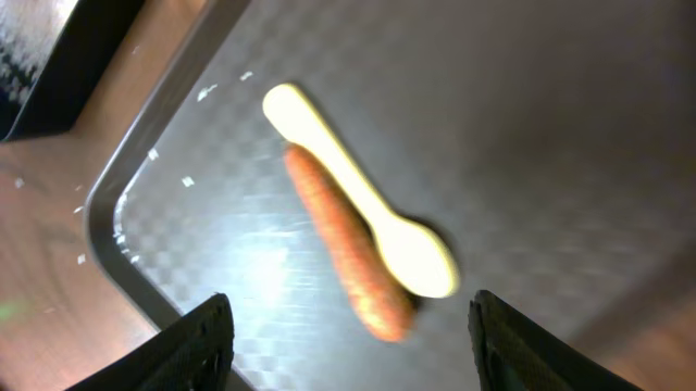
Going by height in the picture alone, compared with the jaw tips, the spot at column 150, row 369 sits lower.
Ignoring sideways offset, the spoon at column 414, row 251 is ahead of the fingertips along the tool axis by 4.2 in.
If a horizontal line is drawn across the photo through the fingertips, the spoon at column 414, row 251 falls above it.
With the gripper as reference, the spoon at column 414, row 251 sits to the right.
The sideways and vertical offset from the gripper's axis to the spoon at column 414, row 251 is 1.6 in to the right and 1.9 in down.
